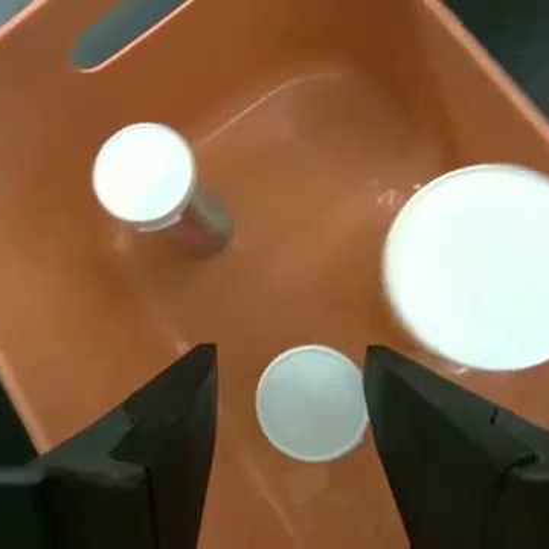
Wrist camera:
Q1. Ignoring left and right, is the orange bin @ (333, 98) up or down from the white cap @ (493, 252) in the picture?
A1. Up.

Q2. Please state whether the small bottle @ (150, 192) is down or up from the orange bin @ (333, 98) in the image frame.
A2. Down.

Q3. When the small bottle is moved to the orange bin @ (333, 98), does it go right or left in the photo?
A3. Right.

Q4. Is the orange bin @ (333, 98) closer to the camera or farther from it than the white cap @ (493, 252)?
A4. Farther.

Q5. Does the small bottle measure less than 4.3 cm in width? True or false?
A5. True.

Q6. For the white cap @ (493, 252), the stationary target, which direction must the small bottle be moved horizontally in the image?
A6. Right.

